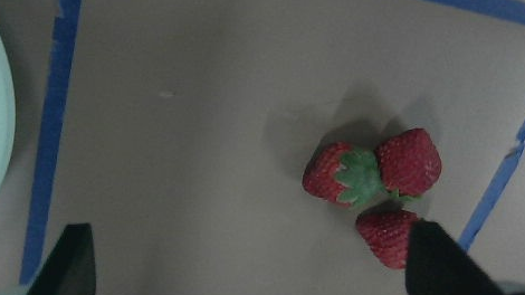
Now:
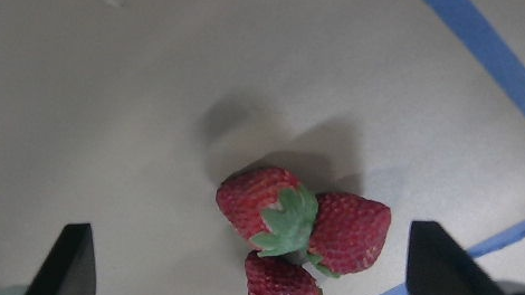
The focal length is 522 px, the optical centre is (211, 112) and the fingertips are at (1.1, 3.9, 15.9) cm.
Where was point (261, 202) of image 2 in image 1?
[330, 171]
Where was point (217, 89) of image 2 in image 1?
[262, 113]
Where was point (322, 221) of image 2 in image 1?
[383, 164]
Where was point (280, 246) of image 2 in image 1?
[360, 193]
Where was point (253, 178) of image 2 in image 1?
[318, 159]
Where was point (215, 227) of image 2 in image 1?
[318, 211]
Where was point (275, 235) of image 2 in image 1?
[351, 187]
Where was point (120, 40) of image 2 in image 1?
[184, 116]
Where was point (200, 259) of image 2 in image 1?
[323, 242]
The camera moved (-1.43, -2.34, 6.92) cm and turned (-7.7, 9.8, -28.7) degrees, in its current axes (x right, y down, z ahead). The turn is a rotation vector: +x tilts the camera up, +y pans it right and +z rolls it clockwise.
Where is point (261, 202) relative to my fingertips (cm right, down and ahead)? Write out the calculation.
Match in image 1: (330, 171)
Lens distortion: small
With the camera's turn undone = (330, 171) rotated by (7.7, -9.8, 28.7) degrees = (217, 130)
Shift in y = 130 − 202 = -72 px
Pixels from centre = 130 − 112 = 18 px
Depth = (focal length × move down − pixels from centre × move ahead) ÷ shift = (522 × (-2.34) − 18 × 6.92) ÷ (-72) = (-1221.48 − 124.56) ÷ (-72) = -1346.04 ÷ (-72) = 18.7 cm
Right of the camera = (x − centre x) × depth ÷ focal length = (261 − 211) × 18.7 ÷ 522 = 1.8 cm
Down from the camera = (y − centre y) × depth ÷ focal length = (202 − 112) × 18.7 ÷ 522 = 3.2 cm
Offset = (right, down, depth) − fingertips = (1.8, 3.2, 18.7) − (1.1, 3.9, 15.9) = (0.7, -0.7, 2.8) cm
Between the fingers? no
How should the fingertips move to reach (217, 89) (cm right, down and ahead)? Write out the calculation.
Match in image 1: (262, 113)
Lens distortion: small
With the camera's turn undone = (262, 113) rotated by (7.7, -9.8, 28.7) degrees = (187, 48)
Shift in y = 48 − 89 = -41 px
Pixels from centre = 48 − 112 = -64 px
Depth = (focal length × move down − pixels from centre × move ahead) ÷ shift = (522 × (-2.34) − (-64) × 6.92) ÷ (-41) = (-1221.48 − (-442.88)) ÷ (-41) = -778.6 ÷ (-41) = 19.0 cm
Right of the camera = (x − centre x) × depth ÷ focal length = (217 − 211) × 19.0 ÷ 522 = 0.2 cm
Down from the camera = (y − centre y) × depth ÷ focal length = (89 − 112) × 19.0 ÷ 522 = -0.8 cm
Offset = (right, down, depth) − fingertips = (0.2, -0.8, 19.0) − (1.1, 3.9, 15.9) = (-0.9, -4.7, 3.1) cm
Between the fingers? no
